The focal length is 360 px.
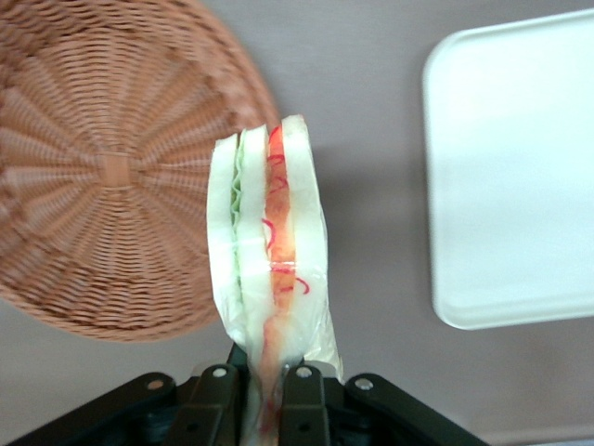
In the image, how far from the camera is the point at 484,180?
316 millimetres

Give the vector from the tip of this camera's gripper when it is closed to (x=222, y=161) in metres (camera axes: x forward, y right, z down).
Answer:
(0.008, -0.025, -0.084)

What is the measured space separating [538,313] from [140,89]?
41.8 centimetres

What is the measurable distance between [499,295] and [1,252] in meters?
0.459

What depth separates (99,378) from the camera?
397mm

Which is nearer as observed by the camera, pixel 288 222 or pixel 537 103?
pixel 288 222

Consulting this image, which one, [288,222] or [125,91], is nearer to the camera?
[288,222]

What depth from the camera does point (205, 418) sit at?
0.088 metres

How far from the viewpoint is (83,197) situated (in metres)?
0.318

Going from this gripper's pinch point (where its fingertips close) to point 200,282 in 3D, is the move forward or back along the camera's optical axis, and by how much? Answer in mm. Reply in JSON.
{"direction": "forward", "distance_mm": 163}

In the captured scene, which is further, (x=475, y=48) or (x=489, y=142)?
(x=489, y=142)

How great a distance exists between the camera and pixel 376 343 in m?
0.373

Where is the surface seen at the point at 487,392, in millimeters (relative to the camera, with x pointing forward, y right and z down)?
(389, 205, 179)

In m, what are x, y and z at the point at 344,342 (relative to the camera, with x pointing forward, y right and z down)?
(0.374, 0.047, 0.119)

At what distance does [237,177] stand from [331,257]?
19.9 centimetres

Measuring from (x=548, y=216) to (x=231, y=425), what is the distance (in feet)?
1.111

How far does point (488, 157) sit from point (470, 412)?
11.04 inches

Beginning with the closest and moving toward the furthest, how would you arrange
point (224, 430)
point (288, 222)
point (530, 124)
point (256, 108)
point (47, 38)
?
point (224, 430), point (288, 222), point (256, 108), point (47, 38), point (530, 124)

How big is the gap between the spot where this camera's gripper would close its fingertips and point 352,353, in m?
0.239

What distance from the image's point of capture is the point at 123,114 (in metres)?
0.294

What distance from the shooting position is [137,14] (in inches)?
10.10

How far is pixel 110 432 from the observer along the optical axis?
0.091 meters

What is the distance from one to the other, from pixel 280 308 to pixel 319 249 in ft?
0.088

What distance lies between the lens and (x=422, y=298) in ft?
1.168

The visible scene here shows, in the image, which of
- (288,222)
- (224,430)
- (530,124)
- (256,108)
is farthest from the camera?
(530,124)

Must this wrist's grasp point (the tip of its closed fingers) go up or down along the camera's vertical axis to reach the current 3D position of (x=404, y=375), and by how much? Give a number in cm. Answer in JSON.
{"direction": "down", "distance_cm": 10.6}

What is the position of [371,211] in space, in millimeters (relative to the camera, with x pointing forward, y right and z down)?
(330, 66, -15)
